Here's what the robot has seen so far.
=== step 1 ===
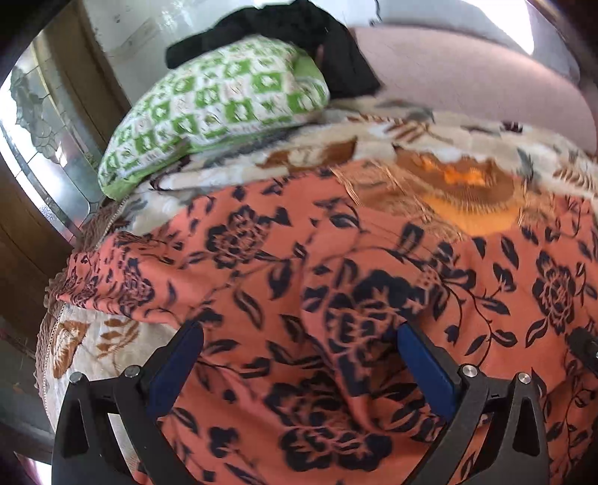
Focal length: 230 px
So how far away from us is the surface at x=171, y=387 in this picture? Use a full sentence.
The surface at x=171, y=387 appears at a camera distance of 2.6in.
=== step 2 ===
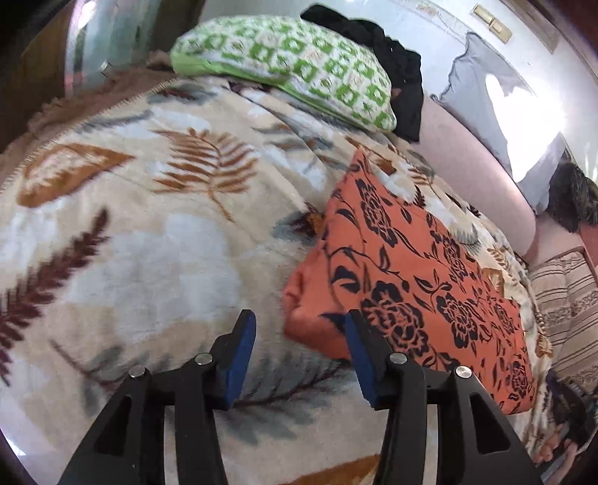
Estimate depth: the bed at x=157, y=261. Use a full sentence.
Measured from the camera, the bed at x=157, y=261 is 5.5in away.
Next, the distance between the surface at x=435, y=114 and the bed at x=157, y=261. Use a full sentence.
The 3D distance between the surface at x=435, y=114 and the bed at x=157, y=261 comes to 27.4in.
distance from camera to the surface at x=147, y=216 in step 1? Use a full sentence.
The surface at x=147, y=216 in step 1 has a depth from the camera of 12.9in.
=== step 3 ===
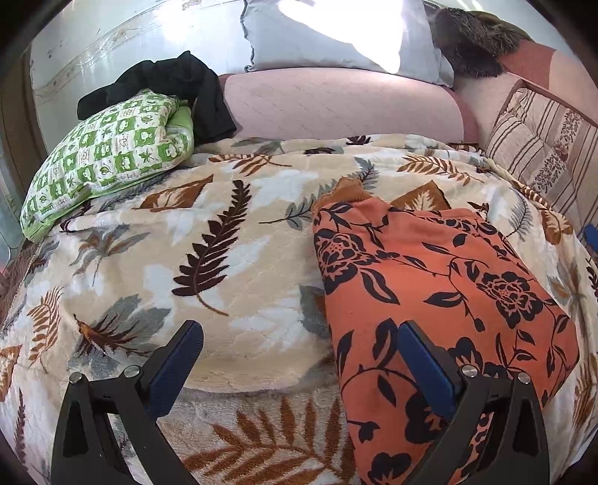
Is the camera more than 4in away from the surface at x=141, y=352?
Yes
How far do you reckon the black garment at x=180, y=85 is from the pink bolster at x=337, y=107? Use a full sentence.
In the real scene, the black garment at x=180, y=85 and the pink bolster at x=337, y=107 are separated by 15.1in, point to point.
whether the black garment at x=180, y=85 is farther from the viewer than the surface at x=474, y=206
Yes
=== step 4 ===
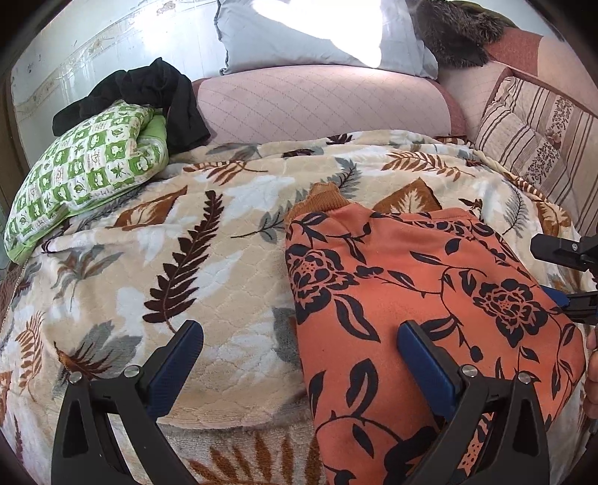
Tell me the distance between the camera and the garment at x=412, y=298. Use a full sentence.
The garment at x=412, y=298 lies at roughly 5.1in from the camera.
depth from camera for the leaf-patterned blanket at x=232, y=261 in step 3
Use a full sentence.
By my estimate, the leaf-patterned blanket at x=232, y=261 in step 3 is 9.7in from the camera.
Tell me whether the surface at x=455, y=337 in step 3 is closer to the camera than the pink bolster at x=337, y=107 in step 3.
Yes
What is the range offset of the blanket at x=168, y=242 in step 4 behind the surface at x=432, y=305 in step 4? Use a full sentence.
Taking the surface at x=432, y=305 in step 4 as the reference, the blanket at x=168, y=242 in step 4 is farther away by 5.4in.
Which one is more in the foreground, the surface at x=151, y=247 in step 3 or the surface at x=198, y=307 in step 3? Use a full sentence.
Of the surface at x=151, y=247 in step 3 and the surface at x=198, y=307 in step 3, the one in front from the camera's view is the surface at x=198, y=307 in step 3.
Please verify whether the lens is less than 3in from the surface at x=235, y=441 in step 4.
No
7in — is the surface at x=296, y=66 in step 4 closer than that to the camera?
No
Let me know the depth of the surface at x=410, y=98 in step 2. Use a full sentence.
By my estimate, the surface at x=410, y=98 in step 2 is 18.6in from the camera.
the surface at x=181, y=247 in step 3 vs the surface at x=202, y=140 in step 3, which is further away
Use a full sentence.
When the surface at x=181, y=247 in step 3 and the surface at x=202, y=140 in step 3 are compared by camera distance, the farther is the surface at x=202, y=140 in step 3.
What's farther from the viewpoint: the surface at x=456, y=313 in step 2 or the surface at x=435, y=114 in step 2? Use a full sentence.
Between the surface at x=456, y=313 in step 2 and the surface at x=435, y=114 in step 2, the one lying at greater depth is the surface at x=435, y=114 in step 2.
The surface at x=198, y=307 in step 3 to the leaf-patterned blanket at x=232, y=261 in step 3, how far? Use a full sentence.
The straight-line distance between the surface at x=198, y=307 in step 3 and the leaf-patterned blanket at x=232, y=261 in step 3 is 2.6in.
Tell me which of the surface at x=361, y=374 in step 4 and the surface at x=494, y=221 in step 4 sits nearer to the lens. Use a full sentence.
Between the surface at x=494, y=221 in step 4 and the surface at x=361, y=374 in step 4, the nearer to the camera turns out to be the surface at x=361, y=374 in step 4.
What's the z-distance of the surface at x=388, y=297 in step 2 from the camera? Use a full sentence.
Along the camera's viewing axis, the surface at x=388, y=297 in step 2 is 6.4in out.
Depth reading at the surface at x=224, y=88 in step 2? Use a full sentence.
The depth of the surface at x=224, y=88 in step 2 is 14.3in.
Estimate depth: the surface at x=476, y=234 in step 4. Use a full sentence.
The surface at x=476, y=234 in step 4 is at a depth of 7.7in.
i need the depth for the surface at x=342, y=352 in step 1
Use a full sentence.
The estimated depth of the surface at x=342, y=352 in step 1 from the camera is 4.4in.
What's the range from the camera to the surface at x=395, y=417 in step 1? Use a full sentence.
Looking through the camera, the surface at x=395, y=417 in step 1 is about 3.6in away.
